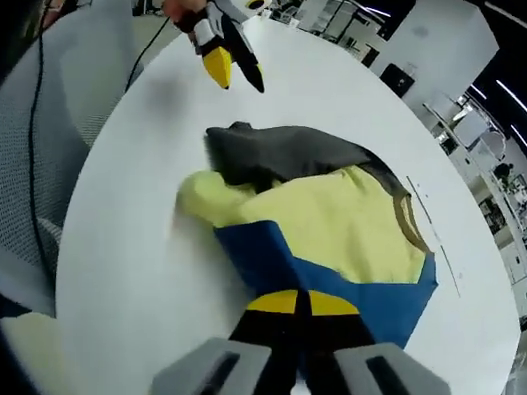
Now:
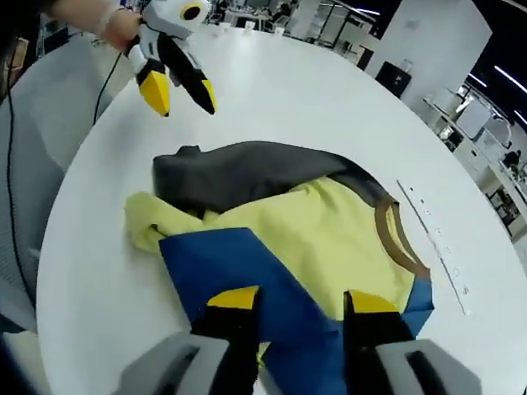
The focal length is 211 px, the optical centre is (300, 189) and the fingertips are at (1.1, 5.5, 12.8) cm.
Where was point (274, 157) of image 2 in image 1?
[318, 142]
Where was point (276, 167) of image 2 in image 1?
[321, 151]
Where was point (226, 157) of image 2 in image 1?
[280, 137]
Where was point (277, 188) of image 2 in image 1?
[322, 169]
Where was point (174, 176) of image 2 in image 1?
[238, 148]
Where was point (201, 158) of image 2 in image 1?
[258, 135]
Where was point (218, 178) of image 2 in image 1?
[279, 154]
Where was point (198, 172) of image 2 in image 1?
[262, 147]
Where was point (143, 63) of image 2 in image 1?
[210, 37]
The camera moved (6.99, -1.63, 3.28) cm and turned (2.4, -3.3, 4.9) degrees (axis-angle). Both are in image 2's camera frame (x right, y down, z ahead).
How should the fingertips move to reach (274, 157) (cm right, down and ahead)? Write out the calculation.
In image 1: (318, 142)
Lens distortion: small
Corrected for the turn = (318, 142) rotated by (-2.4, 3.3, -4.9) degrees = (326, 149)
Shift in x = 326 - 274 = 52 px
Pixels from centre = 326 - 300 = 26 px
Depth = (focal length * move right - pixels from centre * move ahead) / shift = (211 * 6.99 - 26 * 3.28) / 52 = (1474.89 - 85.28) / 52 = 1389.61 / 52 = 26.7 cm
Right of the camera = (x - centre x) * depth / focal length = (274 - 300) * 26.7 / 211 = -3.3 cm
Down from the camera = (y - centre y) * depth / focal length = (157 - 189) * 26.7 / 211 = -4.0 cm
Offset = (right, down, depth) - fingertips = (-3.3, -4.0, 26.7) - (1.1, 5.5, 12.8) = (-4.4, -9.5, 13.9) cm
Would the fingertips close on that exact spot? no
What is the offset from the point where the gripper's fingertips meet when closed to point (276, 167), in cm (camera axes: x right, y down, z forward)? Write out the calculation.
In image 1: (321, 151)
Lens distortion: small
Corrected for the turn = (321, 151) rotated by (-2.4, 3.3, -4.9) degrees = (330, 158)
Shift in x = 330 - 276 = 54 px
Pixels from centre = 330 - 300 = 30 px
Depth = (focal length * move right - pixels from centre * move ahead) / shift = (211 * 6.99 - 30 * 3.28) / 54 = (1474.89 - 98.4) / 54 = 1376.49 / 54 = 25.5 cm
Right of the camera = (x - centre x) * depth / focal length = (276 - 300) * 25.5 / 211 = -2.9 cm
Down from the camera = (y - centre y) * depth / focal length = (167 - 189) * 25.5 / 211 = -2.7 cm
Offset = (right, down, depth) - fingertips = (-2.9, -2.7, 25.5) - (1.1, 5.5, 12.8) = (-4.0, -8.2, 12.7) cm
Would the fingertips close on that exact spot? no
